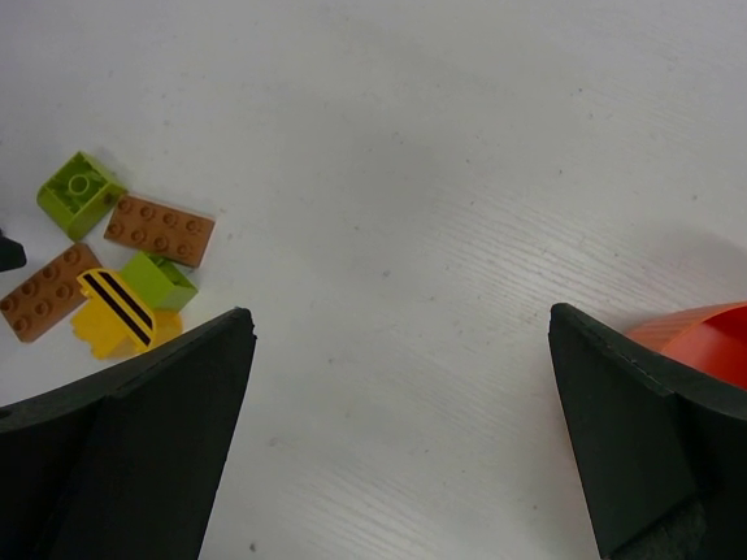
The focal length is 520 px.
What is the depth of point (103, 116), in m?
0.349
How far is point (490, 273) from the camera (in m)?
0.323
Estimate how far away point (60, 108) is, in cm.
35.1
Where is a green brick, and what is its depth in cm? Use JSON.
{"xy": [82, 190], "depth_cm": 33.0}
